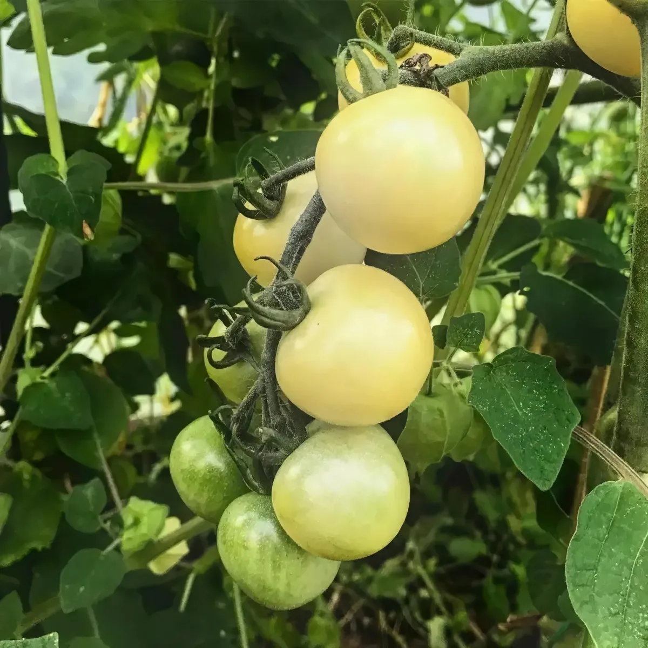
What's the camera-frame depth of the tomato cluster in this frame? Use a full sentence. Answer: Along the camera's viewing axis, the tomato cluster is 21 centimeters out.
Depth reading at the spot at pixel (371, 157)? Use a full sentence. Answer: The distance from the camera to the spot at pixel (371, 157) comes out to 20 centimeters.
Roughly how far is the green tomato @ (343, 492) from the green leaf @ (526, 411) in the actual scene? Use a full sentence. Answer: A string stretched from the green tomato @ (343, 492) to the green leaf @ (526, 411) would measure 5 centimeters.
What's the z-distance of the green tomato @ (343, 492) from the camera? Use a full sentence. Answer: The z-distance from the camera to the green tomato @ (343, 492) is 22 centimeters.
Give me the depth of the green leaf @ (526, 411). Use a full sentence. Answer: The distance from the camera to the green leaf @ (526, 411) comes out to 23 centimeters.
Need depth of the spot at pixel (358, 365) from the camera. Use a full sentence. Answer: The spot at pixel (358, 365) appears at a camera distance of 21 centimeters.
